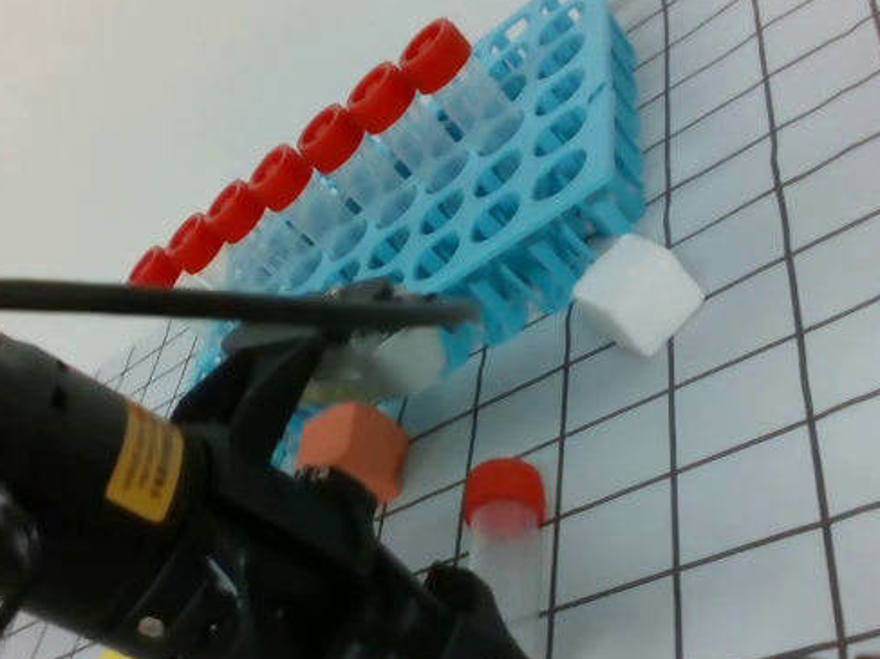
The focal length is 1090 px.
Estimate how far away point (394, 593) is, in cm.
28.2
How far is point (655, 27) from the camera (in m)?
0.547
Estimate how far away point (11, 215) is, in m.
0.779
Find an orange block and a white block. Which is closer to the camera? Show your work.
Orange block: at (355, 439), depth ≈ 45.0 cm
White block: at (638, 295), depth ≈ 39.1 cm
Depths: 39.1 < 45.0
Closer: white block
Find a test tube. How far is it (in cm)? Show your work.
Pixel: (438, 60)
Edges: (418, 35), (507, 142)
Size in pixels = √((507 - 418)² + (142 - 35)²) = 139 px
True size ≈ 5.9 cm
Distance = focal length · true size / size in pixels = 1090 · 5.9 / 139 = 46.3 cm
